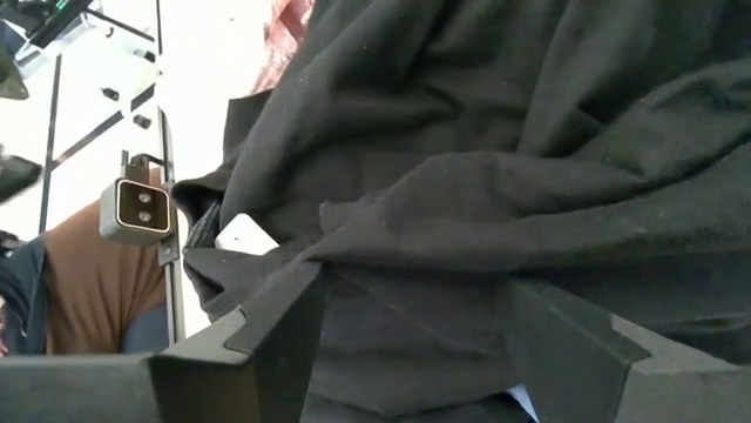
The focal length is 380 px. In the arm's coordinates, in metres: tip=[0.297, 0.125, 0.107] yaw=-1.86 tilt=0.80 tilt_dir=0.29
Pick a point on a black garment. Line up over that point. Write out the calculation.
Black garment: pixel (486, 140)
Spot straight below the gripper: (421, 281)
Error right in the picture ≈ 0.014 m
Error up in the picture ≈ 0.059 m
Picture right, in the arm's axes = (cos(yaw), sin(yaw)) = (cos(-1.86), sin(-1.86)) = (-0.285, -0.958)
Picture up, in the arm's axes = (-sin(yaw), cos(yaw)) = (0.958, -0.285)
Move = error right · picture right + error up · picture up = 0.014 · (-0.285, -0.958) + 0.059 · (0.958, -0.285) = (0.053, -0.030) m
Goal = tip + move = (0.297, 0.125) + (0.053, -0.030) = (0.350, 0.095) m
Length of the move = √(0.053² + (-0.030)²) = 0.061 m
Already lined up (within 0.02 m)? 0.061 ≥ 0.02, so no
